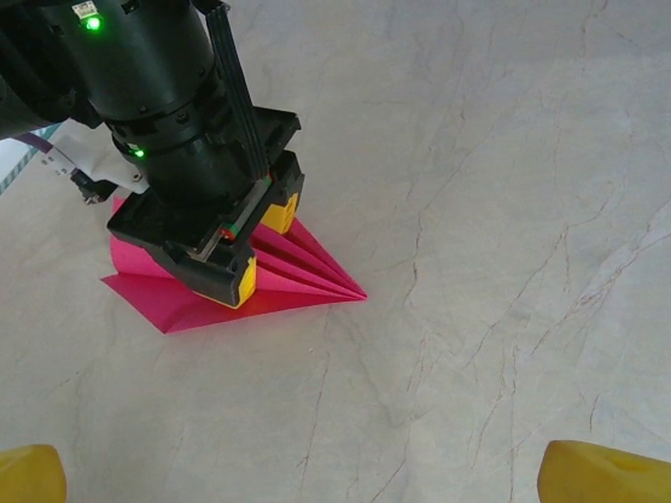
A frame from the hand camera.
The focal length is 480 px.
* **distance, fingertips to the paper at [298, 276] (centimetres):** 21
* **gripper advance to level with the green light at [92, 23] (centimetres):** 12
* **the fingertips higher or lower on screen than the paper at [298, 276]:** lower
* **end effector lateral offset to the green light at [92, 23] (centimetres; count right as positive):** -7
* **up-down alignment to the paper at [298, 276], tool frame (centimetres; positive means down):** 5
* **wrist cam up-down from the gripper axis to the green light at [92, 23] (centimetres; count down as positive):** -8
